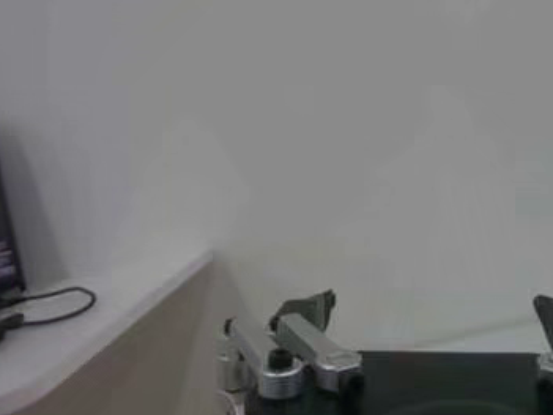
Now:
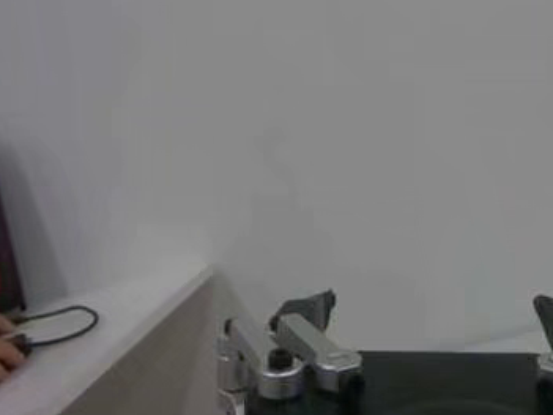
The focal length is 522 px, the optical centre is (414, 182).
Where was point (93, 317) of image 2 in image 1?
[91, 298]
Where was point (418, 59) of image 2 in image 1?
[421, 47]
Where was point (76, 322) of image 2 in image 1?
[74, 303]
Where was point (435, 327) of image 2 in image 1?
[433, 317]
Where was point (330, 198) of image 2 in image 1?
[330, 185]
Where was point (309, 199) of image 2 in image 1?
[309, 186]
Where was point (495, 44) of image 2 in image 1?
[499, 34]
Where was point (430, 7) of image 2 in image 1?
out of view
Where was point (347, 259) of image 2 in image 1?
[346, 247]
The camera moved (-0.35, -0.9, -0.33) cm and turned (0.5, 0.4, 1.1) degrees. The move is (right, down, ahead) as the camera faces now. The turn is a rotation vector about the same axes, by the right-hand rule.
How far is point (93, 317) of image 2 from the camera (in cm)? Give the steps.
Match in image 1: (91, 298)
Lens distortion: small
With the camera's turn undone = (91, 298) rotated by (-0.5, -0.4, -1.1) degrees = (88, 310)
Parallax in y = 310 - 317 = -7 px, too small to triangulate
Depth by eye ≈ 57.0 cm
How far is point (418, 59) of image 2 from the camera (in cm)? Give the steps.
Match in image 1: (421, 47)
Lens distortion: small
With the camera's turn undone = (421, 47) rotated by (-0.5, -0.4, -1.1) degrees = (415, 52)
Parallax in y = 52 - 59 = -7 px, too small to triangulate
Depth by eye ≈ 67.3 cm
